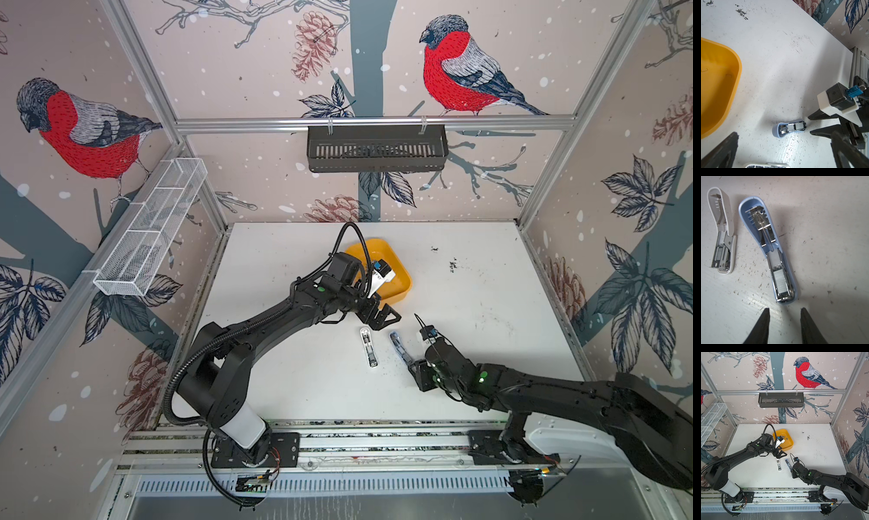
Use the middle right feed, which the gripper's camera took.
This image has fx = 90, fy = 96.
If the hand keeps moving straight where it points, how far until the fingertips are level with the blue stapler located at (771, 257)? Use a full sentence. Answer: The along-axis distance from the fingertips to the blue stapler located at (771, 257) works out to 4.0 cm.
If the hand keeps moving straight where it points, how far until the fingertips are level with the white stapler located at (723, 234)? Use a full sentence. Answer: The along-axis distance from the fingertips to the white stapler located at (723, 234) works out to 7.9 cm.
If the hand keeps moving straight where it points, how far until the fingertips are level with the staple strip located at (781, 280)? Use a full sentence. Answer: The along-axis distance from the fingertips to the staple strip located at (781, 280) works out to 2.3 cm.
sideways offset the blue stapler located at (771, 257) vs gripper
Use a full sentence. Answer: The left/right displacement of the blue stapler located at (771, 257) relative to the tool tip is 1.4 cm left.
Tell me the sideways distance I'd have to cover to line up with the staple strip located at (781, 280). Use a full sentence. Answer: Compared with the fingertips, the staple strip located at (781, 280) sits off to the side by 0.3 cm left.
